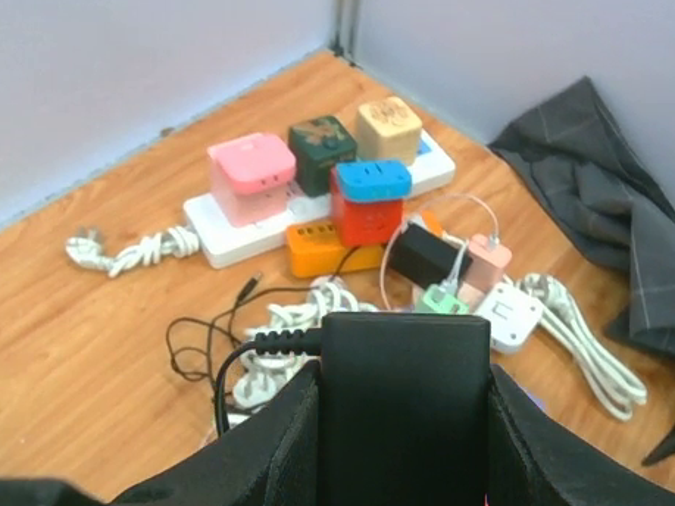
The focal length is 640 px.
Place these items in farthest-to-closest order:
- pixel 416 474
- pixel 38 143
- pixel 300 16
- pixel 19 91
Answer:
pixel 300 16 → pixel 38 143 → pixel 19 91 → pixel 416 474

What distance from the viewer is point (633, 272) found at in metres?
0.587

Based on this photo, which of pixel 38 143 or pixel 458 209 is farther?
pixel 458 209

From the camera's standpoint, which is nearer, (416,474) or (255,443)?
(255,443)

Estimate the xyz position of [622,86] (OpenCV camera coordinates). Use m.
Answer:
(0.324, -0.190, 0.697)

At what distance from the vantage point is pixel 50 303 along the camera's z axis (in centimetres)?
61.7

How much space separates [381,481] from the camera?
0.122 m

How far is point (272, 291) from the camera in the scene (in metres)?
0.643

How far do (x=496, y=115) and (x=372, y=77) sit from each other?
0.178 m

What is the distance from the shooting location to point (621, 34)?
0.669 m

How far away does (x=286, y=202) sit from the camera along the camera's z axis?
2.184ft

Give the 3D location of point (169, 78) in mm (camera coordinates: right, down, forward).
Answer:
(-186, -196, 753)

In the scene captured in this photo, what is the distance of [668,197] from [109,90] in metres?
0.644

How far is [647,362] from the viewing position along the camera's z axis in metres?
0.617

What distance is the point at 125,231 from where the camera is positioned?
0.679 metres

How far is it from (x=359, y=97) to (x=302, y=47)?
0.397 feet

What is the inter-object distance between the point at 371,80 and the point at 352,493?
2.659 ft

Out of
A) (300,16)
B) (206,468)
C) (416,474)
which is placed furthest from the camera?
(300,16)

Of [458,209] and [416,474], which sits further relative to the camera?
[458,209]

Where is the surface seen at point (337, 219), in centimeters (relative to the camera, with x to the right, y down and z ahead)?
(0.2, -3.2, 63.2)

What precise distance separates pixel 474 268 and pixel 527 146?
264mm

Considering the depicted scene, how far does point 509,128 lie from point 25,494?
834 mm

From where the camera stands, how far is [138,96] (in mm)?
736
